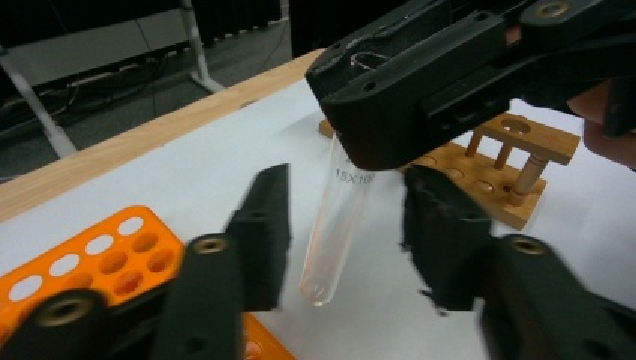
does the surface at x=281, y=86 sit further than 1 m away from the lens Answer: no
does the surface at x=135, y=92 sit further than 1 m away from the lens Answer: yes
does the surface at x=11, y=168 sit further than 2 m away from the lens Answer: no
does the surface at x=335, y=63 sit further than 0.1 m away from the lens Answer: no
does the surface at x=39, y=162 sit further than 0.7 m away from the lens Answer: yes
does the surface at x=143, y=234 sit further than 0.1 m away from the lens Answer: yes
